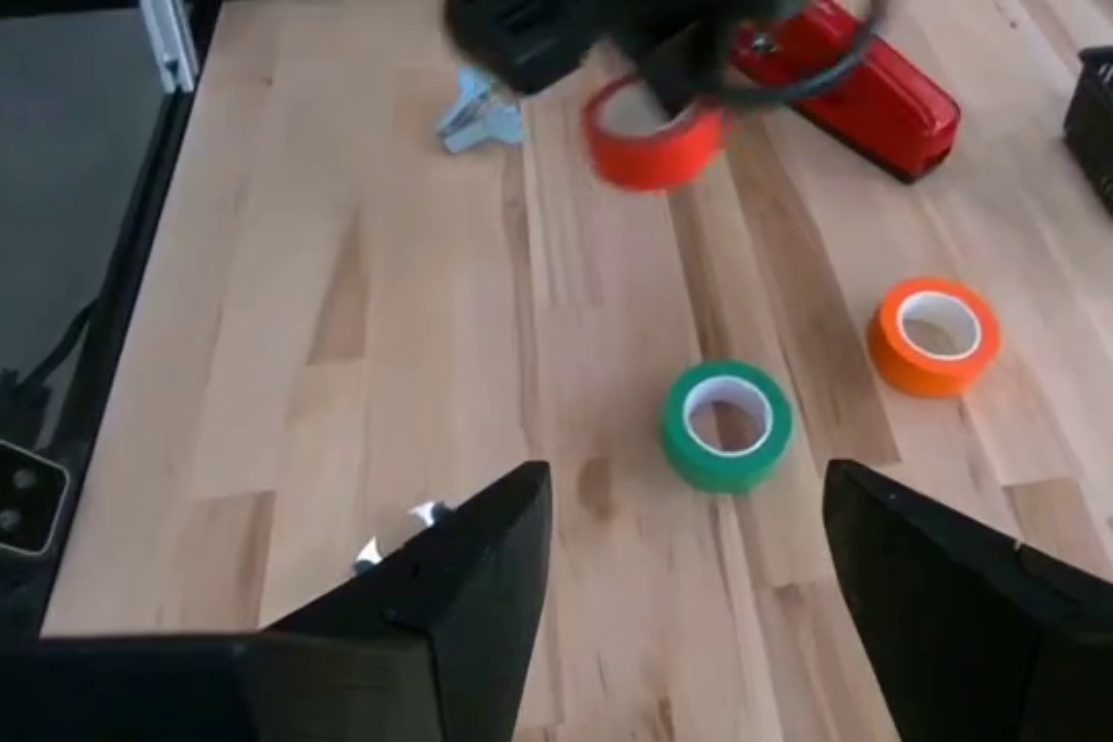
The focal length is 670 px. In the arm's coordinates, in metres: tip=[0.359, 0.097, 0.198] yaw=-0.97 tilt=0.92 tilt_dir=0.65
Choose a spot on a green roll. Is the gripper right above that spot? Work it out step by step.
Green roll: at (730, 382)
Going straight down, the gripper lands at: (687, 674)
Error right in the picture ~ 0.026 m
Error up in the picture ~ 0.130 m
Picture right, in the arm's axes = (cos(yaw), sin(yaw)) = (cos(-0.97), sin(-0.97)) = (0.565, -0.825)
Picture up, in the arm's axes = (-sin(yaw), cos(yaw)) = (0.825, 0.565)
Move = error right * picture right + error up * picture up = 0.026 * (0.565, -0.825) + 0.130 * (0.825, 0.565) = (0.122, 0.052) m
New position = tip + move = (0.359, 0.097) + (0.122, 0.052) = (0.481, 0.149) m
Length of the move = sqrt(0.122**2 + 0.052**2) = 0.133 m
Lined up (within 0.02 m)? 0.133 >= 0.02, so no
